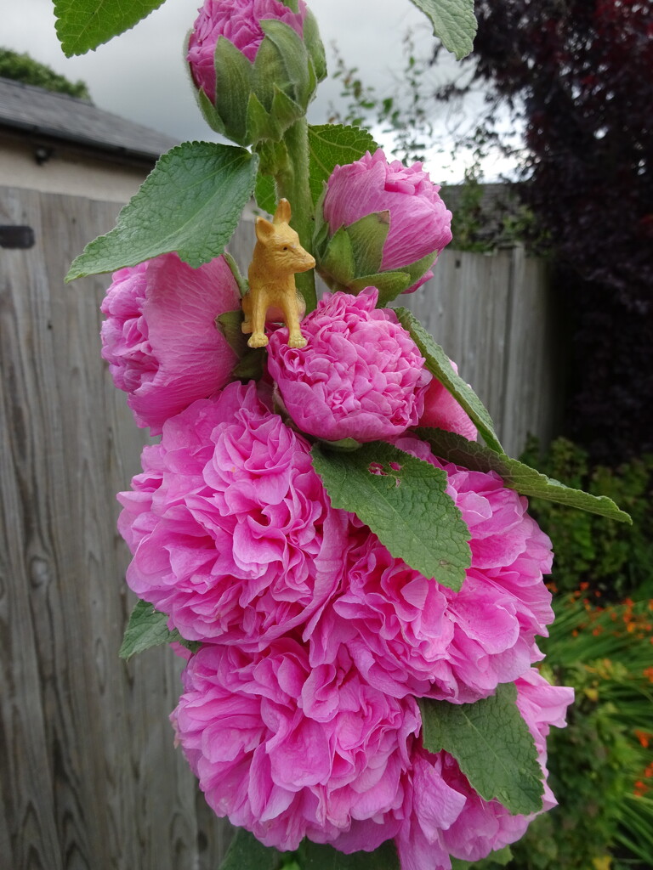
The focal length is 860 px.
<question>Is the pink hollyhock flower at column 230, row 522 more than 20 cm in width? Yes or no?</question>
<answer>no</answer>
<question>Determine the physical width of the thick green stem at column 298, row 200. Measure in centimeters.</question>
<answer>1</answer>
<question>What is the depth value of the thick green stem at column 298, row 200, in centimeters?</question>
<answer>29</answer>
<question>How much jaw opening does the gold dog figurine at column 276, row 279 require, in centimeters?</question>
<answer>2</answer>
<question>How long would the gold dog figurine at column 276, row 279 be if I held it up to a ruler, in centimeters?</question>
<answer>5</answer>
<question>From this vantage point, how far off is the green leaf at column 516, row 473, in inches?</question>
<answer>11</answer>
